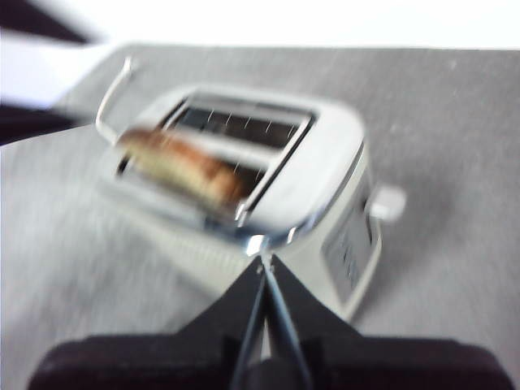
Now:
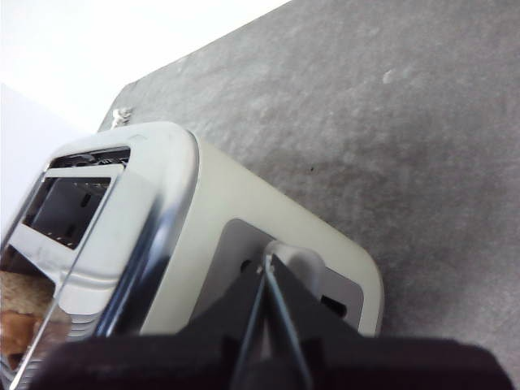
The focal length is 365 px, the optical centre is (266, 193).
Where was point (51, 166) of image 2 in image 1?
[190, 97]
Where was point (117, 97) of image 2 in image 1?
[119, 50]
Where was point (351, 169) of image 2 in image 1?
hidden
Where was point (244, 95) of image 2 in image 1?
hidden
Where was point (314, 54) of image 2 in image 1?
[342, 92]
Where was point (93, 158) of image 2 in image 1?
[260, 105]
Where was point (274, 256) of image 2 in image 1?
on the gripper
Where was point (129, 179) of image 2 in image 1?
[323, 125]
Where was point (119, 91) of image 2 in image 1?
[121, 46]
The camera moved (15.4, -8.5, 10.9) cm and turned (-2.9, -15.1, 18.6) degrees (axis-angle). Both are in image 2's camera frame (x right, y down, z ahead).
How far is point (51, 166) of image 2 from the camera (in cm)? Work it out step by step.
Match in image 1: (190, 97)
Lens distortion: small
With the camera's turn undone = (190, 97) rotated by (2.9, 15.1, -18.6) degrees = (256, 94)
Disparity in x = 256 - 51 = 205 px
Pixels from centre = 256 - 266 = -10 px
Depth = (focal length * move right - pixels from centre * move ahead) / disparity = (365 * 15.4 - (-10) * 10.9) / 205 = (5621 - (-109)) / 205 = 5730 / 205 = 28.0 cm
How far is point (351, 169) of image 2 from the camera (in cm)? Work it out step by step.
Match in image 1: hidden, so can't triangulate
Estimated depth ≈ 32.7 cm
